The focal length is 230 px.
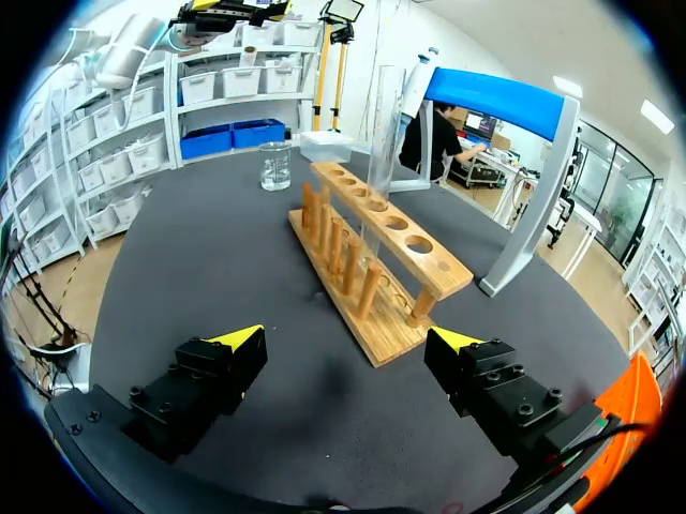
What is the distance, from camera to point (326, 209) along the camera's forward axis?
22.4 cm

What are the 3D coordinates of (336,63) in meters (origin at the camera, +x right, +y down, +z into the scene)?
(-0.117, -1.918, 1.741)

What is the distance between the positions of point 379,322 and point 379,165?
134 millimetres

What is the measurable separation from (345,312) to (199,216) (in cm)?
29.6

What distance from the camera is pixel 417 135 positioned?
1.510 meters

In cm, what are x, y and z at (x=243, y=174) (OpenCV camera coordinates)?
(-24.3, -17.9, 47.1)

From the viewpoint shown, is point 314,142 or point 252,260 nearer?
point 252,260

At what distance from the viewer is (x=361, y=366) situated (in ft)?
0.551

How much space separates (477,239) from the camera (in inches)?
13.43

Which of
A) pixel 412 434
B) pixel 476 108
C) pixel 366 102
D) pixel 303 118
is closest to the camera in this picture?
pixel 412 434

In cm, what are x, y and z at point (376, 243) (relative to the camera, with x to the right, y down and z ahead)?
(2.9, -0.6, 22.4)

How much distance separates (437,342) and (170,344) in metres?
0.221

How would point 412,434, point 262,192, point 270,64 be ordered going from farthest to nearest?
point 270,64
point 262,192
point 412,434

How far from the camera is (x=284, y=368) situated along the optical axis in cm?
15.9

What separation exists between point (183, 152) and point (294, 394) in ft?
5.960

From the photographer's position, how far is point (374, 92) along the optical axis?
215.2cm

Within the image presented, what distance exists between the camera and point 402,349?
0.168 meters

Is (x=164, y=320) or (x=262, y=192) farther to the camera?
(x=262, y=192)

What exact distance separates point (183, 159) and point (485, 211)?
2.671 meters

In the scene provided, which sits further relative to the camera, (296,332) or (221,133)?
(221,133)

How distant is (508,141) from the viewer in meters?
2.542

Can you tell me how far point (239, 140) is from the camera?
55.42 inches

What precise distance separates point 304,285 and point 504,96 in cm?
34.9
